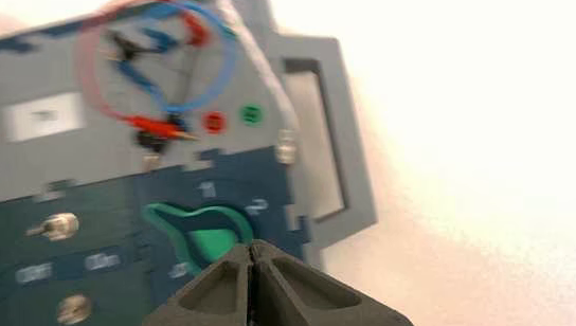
Of pixel x=104, y=28 and pixel x=401, y=116, the one nearer the lens is pixel x=104, y=28.
In camera coordinates, pixel x=200, y=143 has a depth of 11 inches.
Between pixel x=83, y=82 and pixel x=511, y=240, the nearer to the camera turns out to be pixel x=83, y=82.
Pixel x=178, y=46 appears at a camera distance of 11 inches.
Measured point to point, pixel x=401, y=116 and pixel x=178, y=46 are 7 inches apart.
Along the camera's viewing axis, pixel x=13, y=166 is 11 inches out.
A straight line from pixel x=13, y=166 to pixel x=200, y=143 would be 5 inches long.
